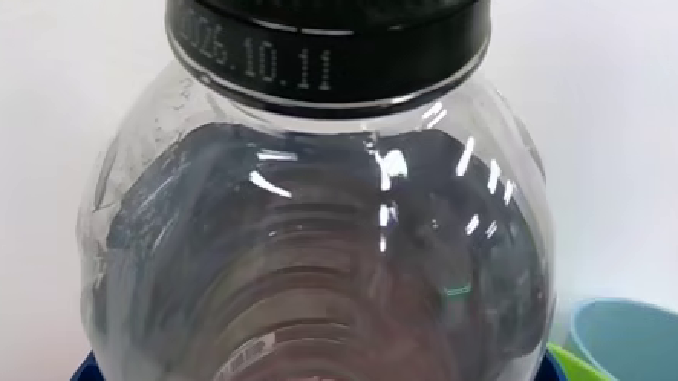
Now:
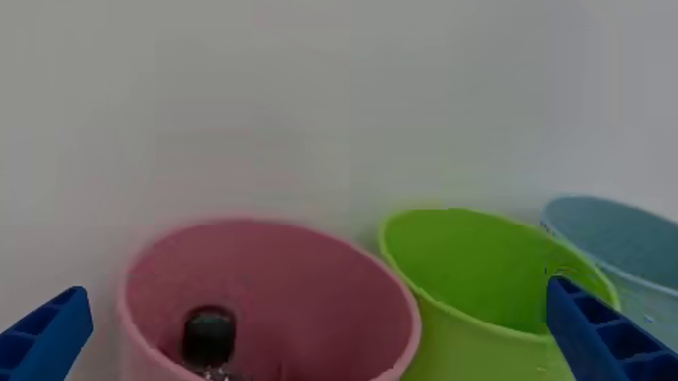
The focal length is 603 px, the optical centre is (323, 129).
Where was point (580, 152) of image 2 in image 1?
[615, 247]
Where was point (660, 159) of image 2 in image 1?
out of view
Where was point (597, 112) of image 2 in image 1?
[634, 202]
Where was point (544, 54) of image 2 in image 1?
[573, 141]
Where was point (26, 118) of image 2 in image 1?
out of view
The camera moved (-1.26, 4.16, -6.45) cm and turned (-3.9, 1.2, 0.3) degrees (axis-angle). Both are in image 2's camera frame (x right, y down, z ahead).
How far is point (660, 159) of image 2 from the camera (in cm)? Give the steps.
Same point in image 1: out of view, so can't triangulate
Estimated depth ≈ 64.9 cm
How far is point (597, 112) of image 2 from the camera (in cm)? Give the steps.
Same point in image 1: (634, 202)
Lens distortion: small
With the camera's turn undone = (634, 202) rotated by (3.9, -1.2, -0.3) degrees = (617, 159)
Parallax in y = 159 - 112 = 47 px
Pixels from centre = 159 - 129 = 30 px
Depth = (focal length * move down - pixels from centre * move ahead) / parallax = (603 * 4.16 - 30 * (-6.45)) / 47 = (2508.48 - (-193.5)) / 47 = 2701.98 / 47 = 57.5 cm
